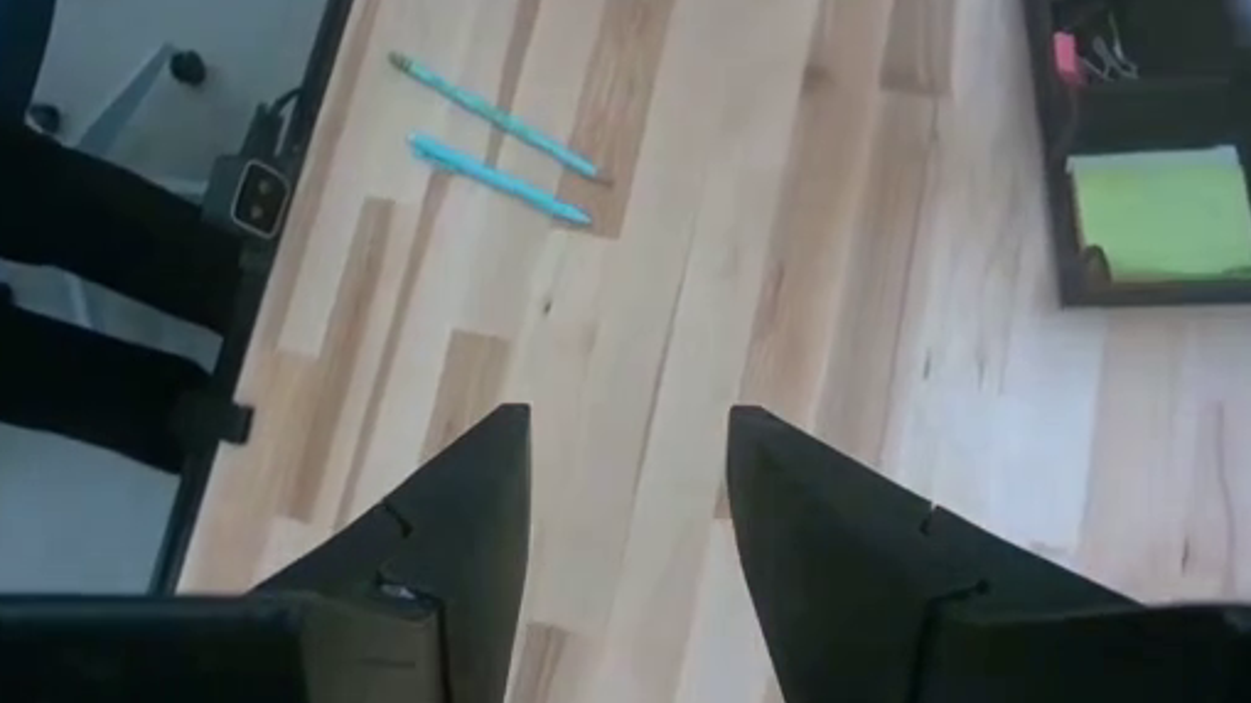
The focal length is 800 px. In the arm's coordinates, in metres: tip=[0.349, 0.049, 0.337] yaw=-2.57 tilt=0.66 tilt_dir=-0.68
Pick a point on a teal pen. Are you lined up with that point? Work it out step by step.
Teal pen: at (436, 153)
Where the gripper would land if it went straight down: (724, 491)
Error right in the image ≈ -0.175 m
Error up in the image ≈ 0.217 m
Image right, in the arm's axes = (cos(yaw), sin(yaw)) = (cos(-2.57), sin(-2.57)) = (-0.841, -0.541)
Image up, in the arm's axes = (-sin(yaw), cos(yaw)) = (0.541, -0.841)
Move = error right × image right + error up × image up = -0.175 × (-0.841, -0.541) + 0.217 × (0.541, -0.841) = (0.265, -0.088) m
Target = tip + move = (0.349, 0.049) + (0.265, -0.088) = (0.614, -0.039) m
Length of the move = √(0.265² + (-0.088)²) = 0.279 m
Lined up (within 0.02 m)? 0.279 ≥ 0.02, so no
